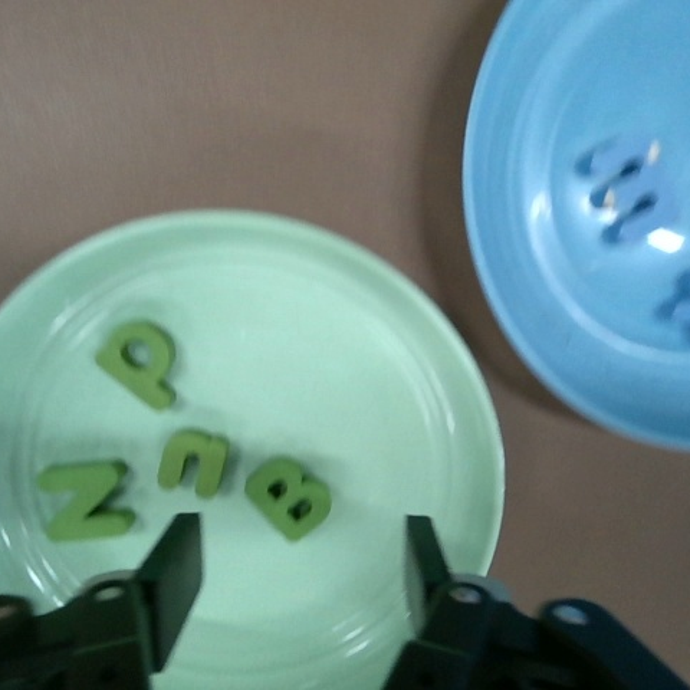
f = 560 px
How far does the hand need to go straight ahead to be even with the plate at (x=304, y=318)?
4.7 cm.

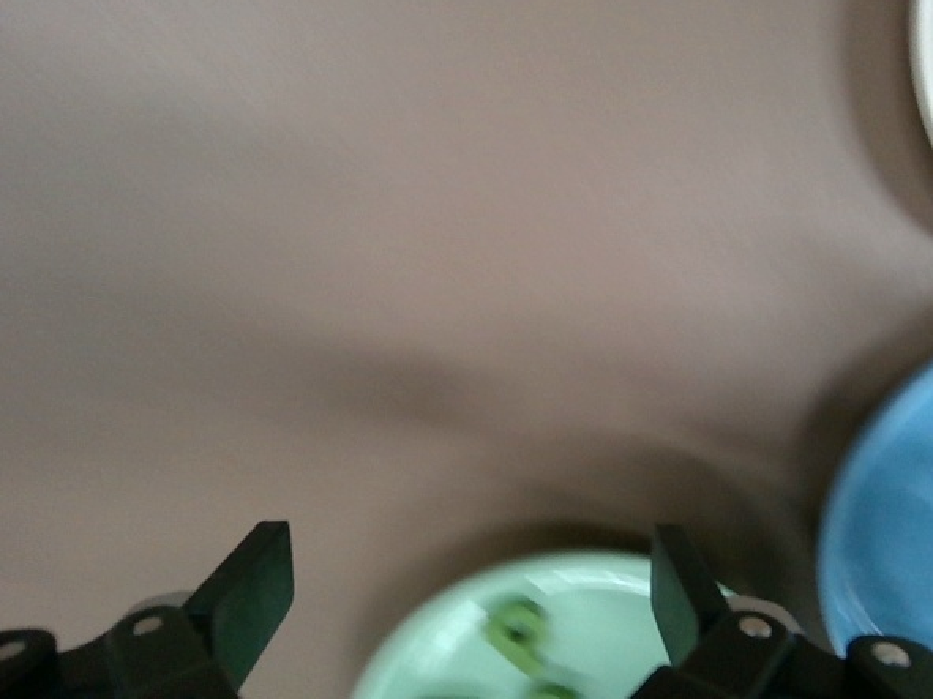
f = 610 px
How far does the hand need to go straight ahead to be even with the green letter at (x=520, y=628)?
9.2 cm.

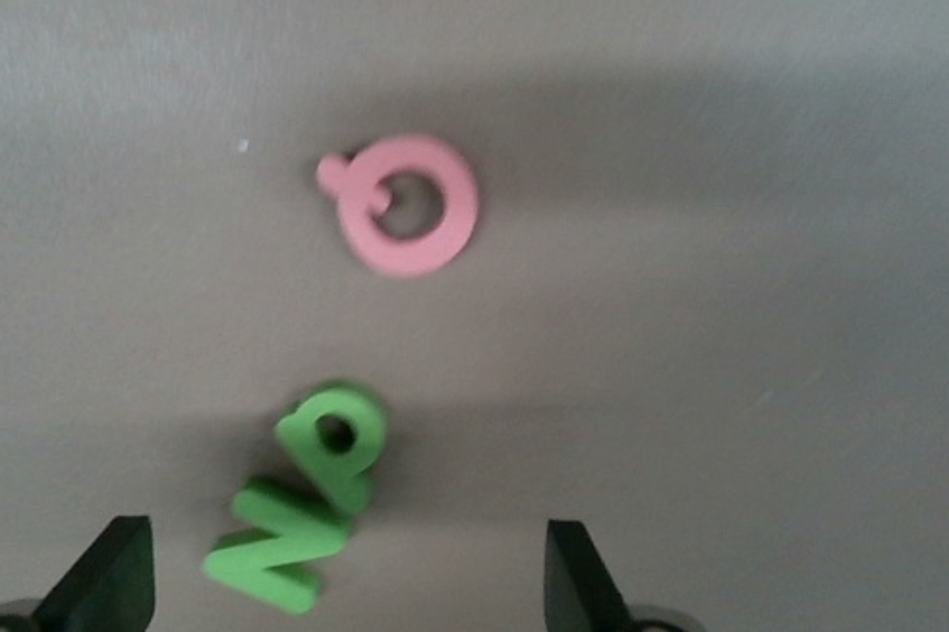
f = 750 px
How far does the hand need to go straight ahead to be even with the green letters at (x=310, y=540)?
3.4 cm.

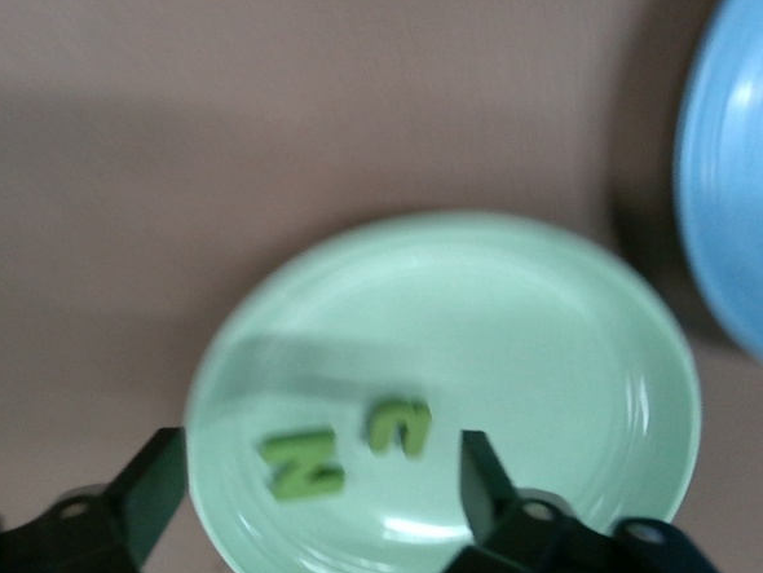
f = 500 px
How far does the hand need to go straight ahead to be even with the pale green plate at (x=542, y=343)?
3.7 cm.

